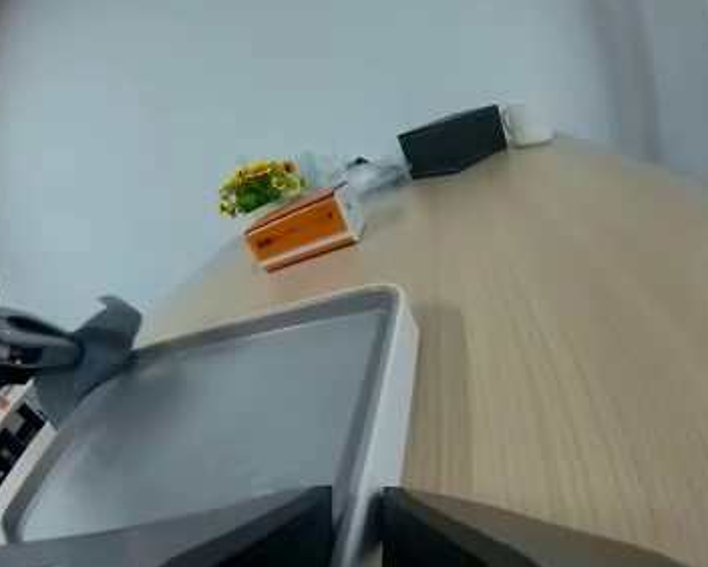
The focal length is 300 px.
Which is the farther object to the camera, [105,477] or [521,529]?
[105,477]

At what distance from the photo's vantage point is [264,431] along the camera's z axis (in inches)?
5.90

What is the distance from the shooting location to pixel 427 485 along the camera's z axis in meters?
0.11

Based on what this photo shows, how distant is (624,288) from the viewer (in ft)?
0.51

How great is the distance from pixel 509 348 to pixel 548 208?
0.22 m

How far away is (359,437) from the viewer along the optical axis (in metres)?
0.13

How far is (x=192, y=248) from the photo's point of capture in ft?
3.60

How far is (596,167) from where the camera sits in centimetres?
35.0

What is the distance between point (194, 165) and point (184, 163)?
0.04m

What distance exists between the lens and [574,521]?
7.2 cm

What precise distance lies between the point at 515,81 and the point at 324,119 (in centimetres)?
50.0

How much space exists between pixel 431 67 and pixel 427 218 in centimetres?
55.3

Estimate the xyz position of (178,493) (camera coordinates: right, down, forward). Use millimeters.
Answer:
(-105, 117, 135)

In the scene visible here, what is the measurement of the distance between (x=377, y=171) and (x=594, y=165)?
1.403 ft

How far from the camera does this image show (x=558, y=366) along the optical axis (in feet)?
0.44

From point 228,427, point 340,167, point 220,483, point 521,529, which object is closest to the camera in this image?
point 521,529

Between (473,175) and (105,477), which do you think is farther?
(473,175)

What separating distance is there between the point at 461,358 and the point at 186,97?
1.09 metres

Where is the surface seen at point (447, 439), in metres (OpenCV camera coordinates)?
(0.044, 0.072, 0.126)

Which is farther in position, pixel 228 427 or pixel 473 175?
pixel 473 175

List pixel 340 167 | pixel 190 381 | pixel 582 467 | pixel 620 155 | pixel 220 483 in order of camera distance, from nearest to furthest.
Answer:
pixel 582 467
pixel 220 483
pixel 190 381
pixel 620 155
pixel 340 167

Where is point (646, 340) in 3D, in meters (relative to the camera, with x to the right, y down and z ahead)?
(0.153, 0.023, 0.119)

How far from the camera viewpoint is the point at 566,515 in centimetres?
7.5
